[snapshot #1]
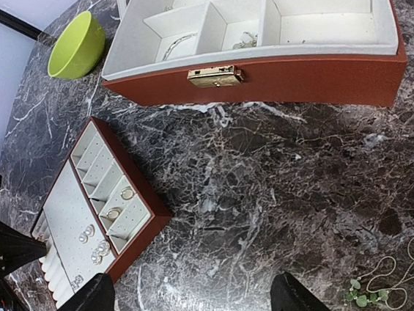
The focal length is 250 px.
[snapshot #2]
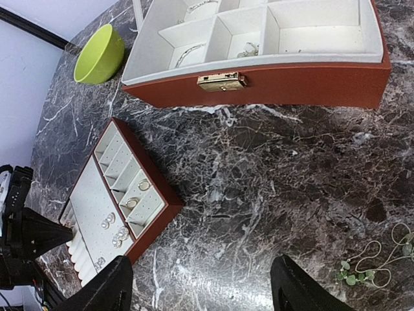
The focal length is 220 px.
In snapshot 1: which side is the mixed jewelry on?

right

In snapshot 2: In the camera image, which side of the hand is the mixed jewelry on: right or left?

right

